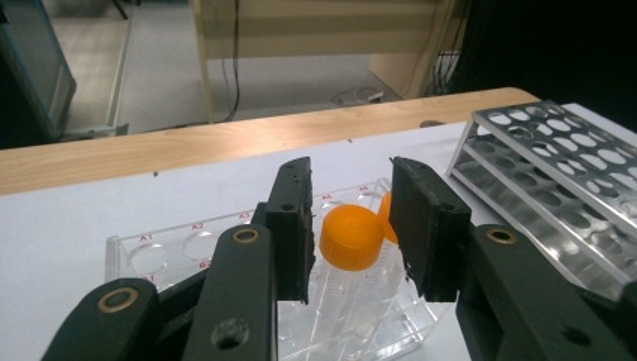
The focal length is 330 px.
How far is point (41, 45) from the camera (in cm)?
128.1
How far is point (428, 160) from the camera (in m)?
0.35
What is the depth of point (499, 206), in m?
0.28
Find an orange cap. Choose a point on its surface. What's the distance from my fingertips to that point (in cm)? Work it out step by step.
Where the fingertips would meet: pixel (347, 186), depth ≈ 11.2 cm
Orange cap: pixel (349, 238), depth ≈ 10.4 cm
Forward = object depth - fingertip depth = 10.4 - 11.2 = -0.8 cm
Right of the fingertips ≈ 0.0 cm
Down from the fingertips ≈ 1.6 cm
Straight-line distance = √(forward² + right² + down²) = √((-0.8)² + 0.0² + 1.6²) = 1.8 cm
